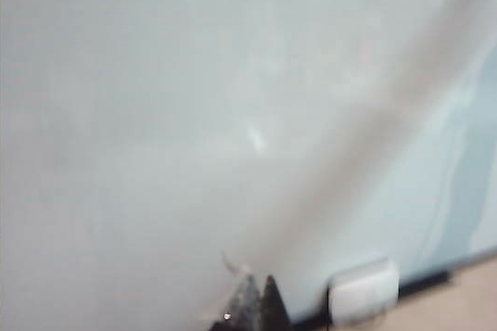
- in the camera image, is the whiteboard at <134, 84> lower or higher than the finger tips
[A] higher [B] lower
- A
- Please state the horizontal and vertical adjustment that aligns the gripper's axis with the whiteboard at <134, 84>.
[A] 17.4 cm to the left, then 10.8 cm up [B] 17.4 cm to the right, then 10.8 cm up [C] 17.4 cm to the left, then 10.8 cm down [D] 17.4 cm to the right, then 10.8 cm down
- C
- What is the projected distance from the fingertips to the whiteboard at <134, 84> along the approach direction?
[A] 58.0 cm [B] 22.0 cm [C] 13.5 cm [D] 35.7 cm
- D
